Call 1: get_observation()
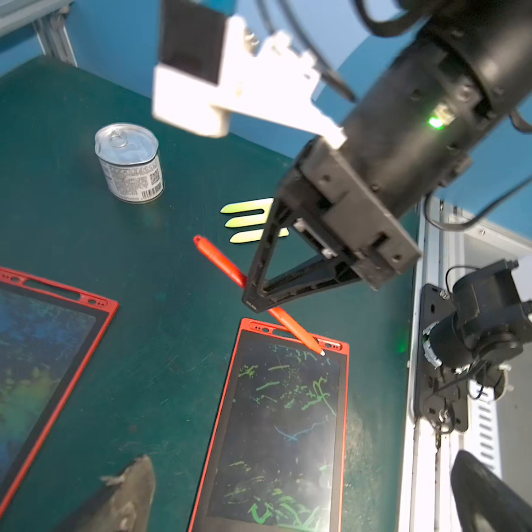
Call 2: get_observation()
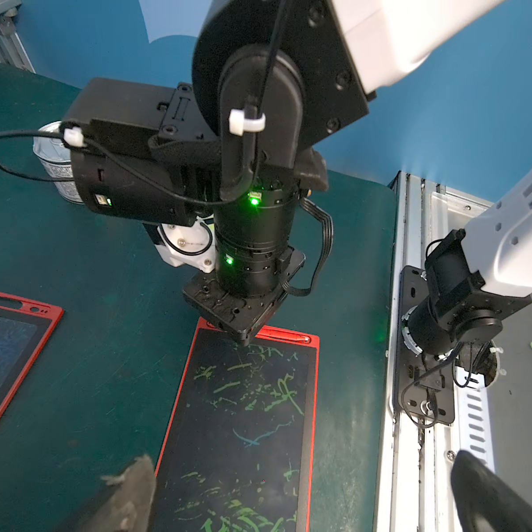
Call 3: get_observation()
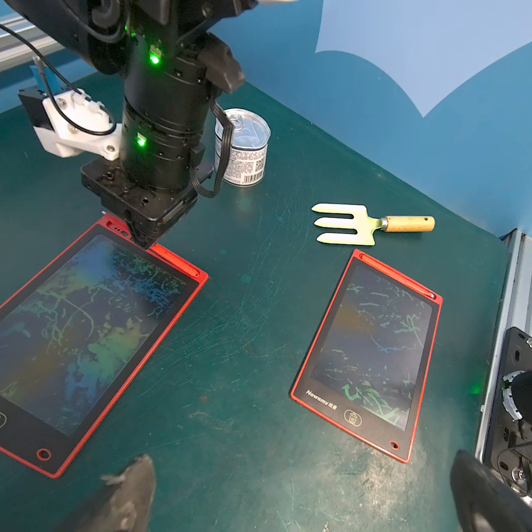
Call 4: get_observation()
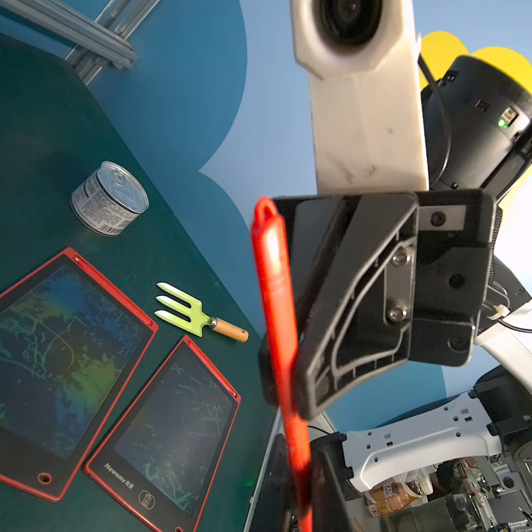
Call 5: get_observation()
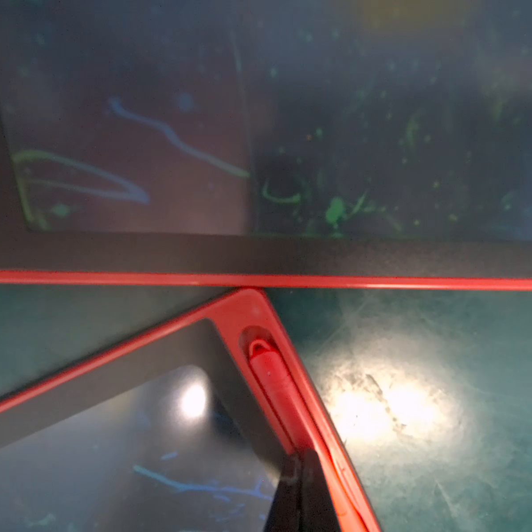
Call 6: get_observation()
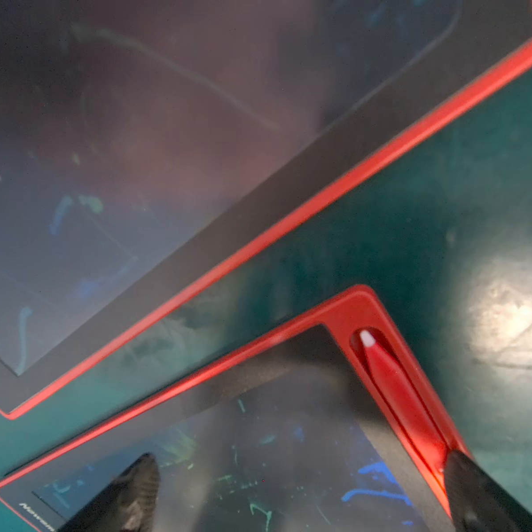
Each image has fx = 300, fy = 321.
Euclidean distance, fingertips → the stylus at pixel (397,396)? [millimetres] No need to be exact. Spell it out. thirty-six millimetres
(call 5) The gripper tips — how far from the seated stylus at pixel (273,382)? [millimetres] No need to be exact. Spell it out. thirty millimetres
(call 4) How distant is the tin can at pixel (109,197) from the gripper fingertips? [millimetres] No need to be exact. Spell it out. four hundred thirteen millimetres
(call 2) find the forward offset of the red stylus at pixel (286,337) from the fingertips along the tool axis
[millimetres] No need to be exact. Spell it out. two hundred twenty-seven millimetres
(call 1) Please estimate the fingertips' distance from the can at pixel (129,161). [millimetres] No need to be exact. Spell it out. three hundred ninety-nine millimetres
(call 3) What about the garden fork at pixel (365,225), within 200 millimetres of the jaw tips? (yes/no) no
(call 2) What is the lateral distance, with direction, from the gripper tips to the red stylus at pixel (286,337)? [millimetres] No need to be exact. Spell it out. left: eighteen millimetres
